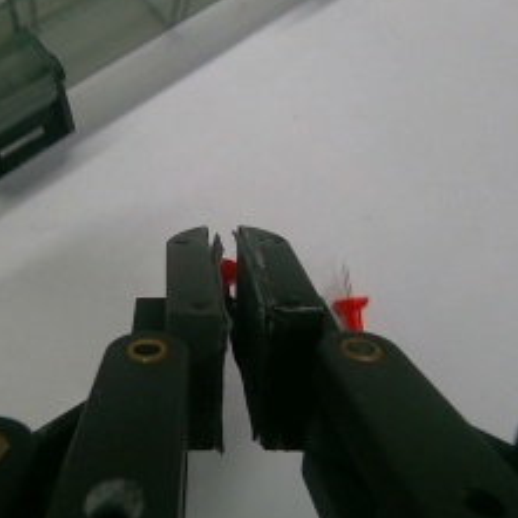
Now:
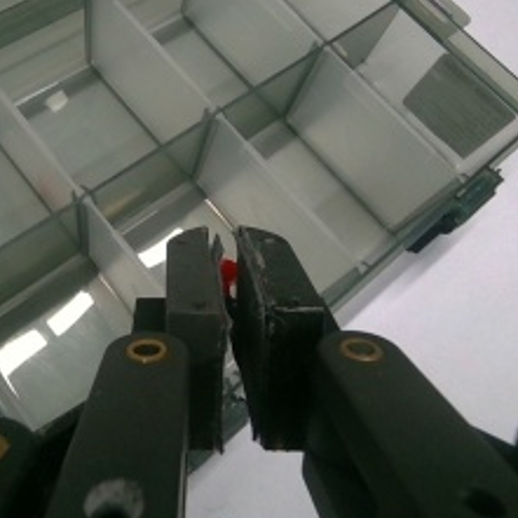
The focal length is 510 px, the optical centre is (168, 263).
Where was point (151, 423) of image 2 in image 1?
on the gripper
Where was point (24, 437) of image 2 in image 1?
on the gripper
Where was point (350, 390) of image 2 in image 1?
on the gripper
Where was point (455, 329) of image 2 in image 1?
[354, 68]
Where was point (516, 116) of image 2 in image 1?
out of view
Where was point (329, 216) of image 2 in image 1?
out of view
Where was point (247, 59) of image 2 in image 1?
out of view
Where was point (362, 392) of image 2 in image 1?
on the gripper
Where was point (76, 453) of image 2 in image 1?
on the gripper
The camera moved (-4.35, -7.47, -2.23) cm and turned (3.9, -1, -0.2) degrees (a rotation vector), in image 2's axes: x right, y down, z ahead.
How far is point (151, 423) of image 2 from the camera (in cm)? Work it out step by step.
Same point in image 1: it moves with the camera, so can't triangulate
Estimated depth ≈ 5.9 cm
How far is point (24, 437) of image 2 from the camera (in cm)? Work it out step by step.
Same point in image 1: it moves with the camera, so can't triangulate
Estimated depth ≈ 6.1 cm
